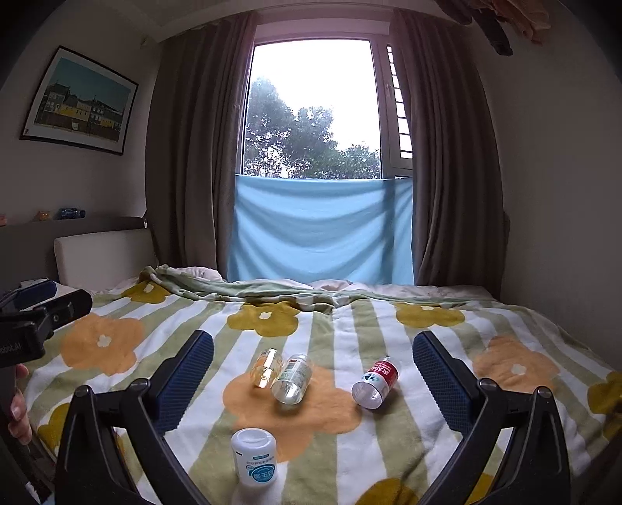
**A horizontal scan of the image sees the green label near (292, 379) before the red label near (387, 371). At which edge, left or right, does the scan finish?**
right

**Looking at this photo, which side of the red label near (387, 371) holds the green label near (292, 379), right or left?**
left

